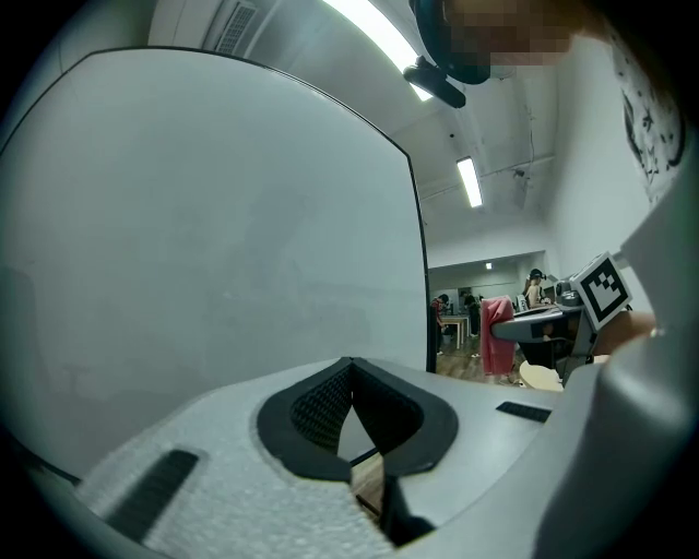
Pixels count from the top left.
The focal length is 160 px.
Question: From where this photo was taken, how far away is the spot at x=287, y=351? Report lengths in cm. Tell me briefly.
Answer: About 20.8 cm from the camera.

Question: Need to know how much deeper the spot at x=360, y=168 is than the whiteboard @ x=208, y=217. Report lengths in cm. Tell me briefly.
Answer: 19.3 cm, approximately.

Question: What's the depth to the spot at x=471, y=266? Report lengths in cm. Answer in a sentence.
Answer: I'd say 367.1 cm.

Question: So how far is the spot at x=362, y=345 from the spot at x=360, y=168? Report lengths in cm. Tell me briefly.
Answer: roughly 39.4 cm

Question: Could you work out the distance between the spot at x=351, y=420 and the whiteboard @ x=208, y=217? Report lengths in cm. Tell me briefly.
Answer: roughly 38.9 cm

Question: Camera-to-spot at x=351, y=420 range? Report lengths in cm. Answer in a sentence.
Answer: I'd estimate 24.0 cm.

Question: Is the spot at x=461, y=320 nearer the camera than the spot at x=489, y=235, or is it the reverse? Tell me briefly.
Answer: Going with the spot at x=489, y=235.

Question: What's the camera depth reading for the spot at x=362, y=345? Report lengths in cm. Answer in a sentence.
Answer: The depth is 28.5 cm.

